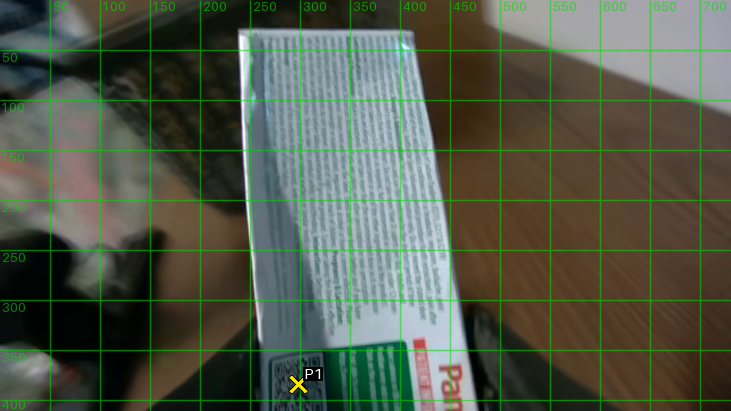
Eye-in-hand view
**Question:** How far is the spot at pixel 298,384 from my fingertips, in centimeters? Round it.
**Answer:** 2 cm

